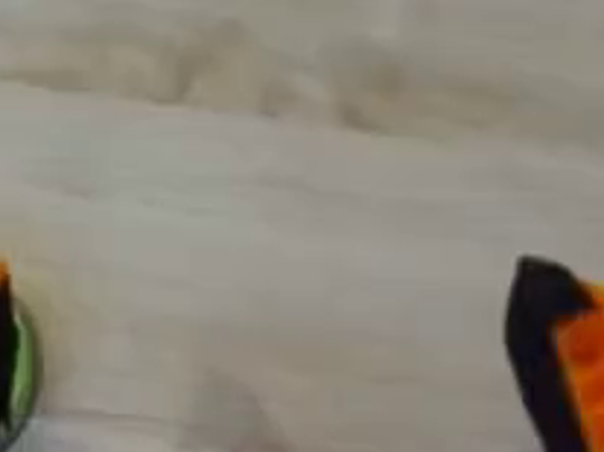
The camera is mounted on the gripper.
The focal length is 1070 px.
<question>In three-dimensional space, how far apart are the spot at (453, 351) and the spot at (357, 182) in inches?</question>
<answer>3.1</answer>
<question>how about the spot at (380, 13), is it farther than 30 inches from the camera
Return a boolean.</question>
<answer>False</answer>
<question>Estimate the camera's range to the spot at (357, 182). Give it in inches.</question>
<answer>16.8</answer>
<question>Estimate the distance between the camera and the spot at (159, 94). Give it in inches.</question>
<answer>17.4</answer>
<question>i need the depth for the spot at (278, 348)
Give it in inches.</question>
<answer>15.7</answer>
<question>how far away is the spot at (453, 351) from the camera in this shot
Give it in inches.</question>
<answer>15.8</answer>
